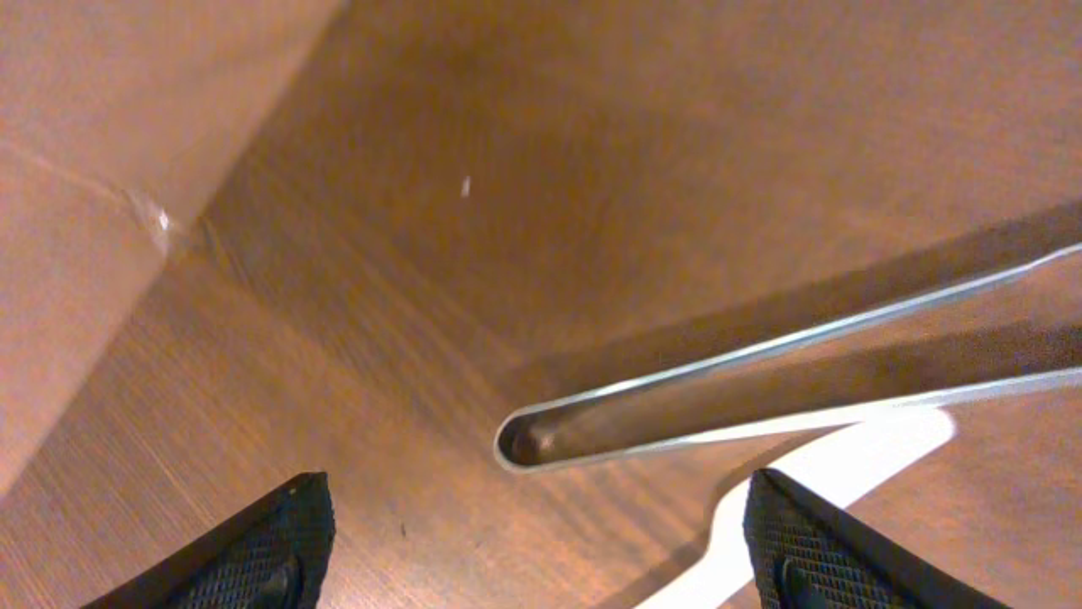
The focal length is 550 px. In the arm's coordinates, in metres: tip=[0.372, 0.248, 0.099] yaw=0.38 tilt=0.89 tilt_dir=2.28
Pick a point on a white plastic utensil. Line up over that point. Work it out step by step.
White plastic utensil: pixel (842, 464)
Spot straight below the gripper: (655, 509)
Offset right in the picture ≈ 0.061 m
Offset up in the picture ≈ 0.013 m
Picture right, in the arm's axes = (cos(yaw), sin(yaw)) = (cos(0.38), sin(0.38)) = (0.929, 0.371)
Picture up, in the arm's axes = (-sin(yaw), cos(yaw)) = (-0.371, 0.929)
Move = offset right * picture right + offset up * picture up = 0.061 * (0.929, 0.371) + 0.013 * (-0.371, 0.929) = (0.052, 0.035) m
Target = tip + move = (0.372, 0.248) + (0.052, 0.035) = (0.424, 0.283) m
Length of the move = sqrt(0.052^2 + 0.035^2) = 0.063 m
Lined up before moving (within 0.02 m)? 0.063 >= 0.02, so no
